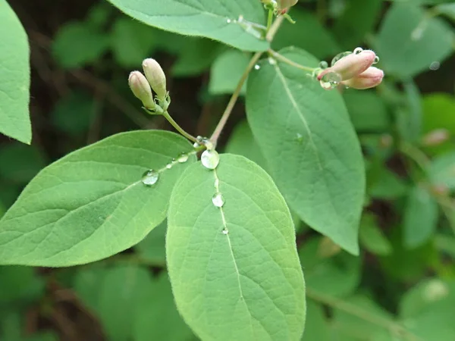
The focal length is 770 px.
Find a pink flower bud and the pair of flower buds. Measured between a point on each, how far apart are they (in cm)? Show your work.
Pink flower bud: pixel (351, 64), depth ≈ 15.8 cm
Pair of flower buds: pixel (355, 70), depth ≈ 15.8 cm
Offset across the image ≈ 0.1 cm
Depth offset = 15.8 - 15.8 = 0.0 cm
Distance = sqrt(offset across the image^2 + depth offset^2) = sqrt(0.1^2 + 0.0^2) = 0.1 cm
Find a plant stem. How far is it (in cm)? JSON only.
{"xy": [234, 98], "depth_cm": 17.5}
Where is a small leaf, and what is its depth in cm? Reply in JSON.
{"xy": [309, 146], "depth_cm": 17.5}
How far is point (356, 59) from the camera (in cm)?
15.7
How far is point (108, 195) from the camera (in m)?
0.154
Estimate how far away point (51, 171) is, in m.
0.152
